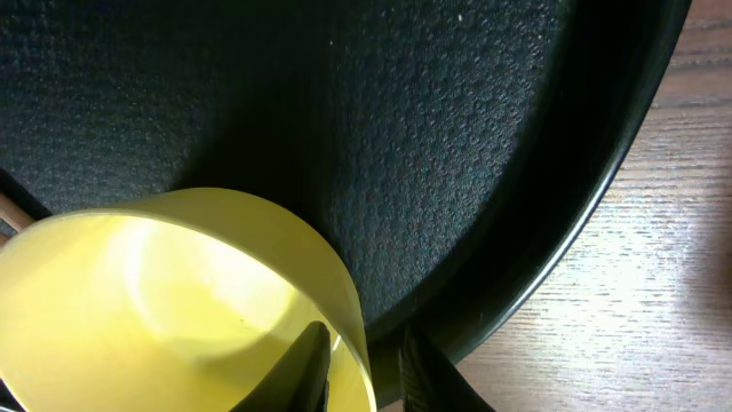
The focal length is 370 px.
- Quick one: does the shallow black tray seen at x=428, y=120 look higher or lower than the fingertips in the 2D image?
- higher
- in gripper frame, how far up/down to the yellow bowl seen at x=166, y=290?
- down: 2.4 centimeters
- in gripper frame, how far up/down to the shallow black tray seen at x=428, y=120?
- up: 4.7 centimeters
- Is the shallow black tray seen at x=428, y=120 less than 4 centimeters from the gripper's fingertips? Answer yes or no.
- no
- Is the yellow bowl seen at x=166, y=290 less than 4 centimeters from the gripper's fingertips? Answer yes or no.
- no
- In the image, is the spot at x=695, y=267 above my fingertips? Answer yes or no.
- yes
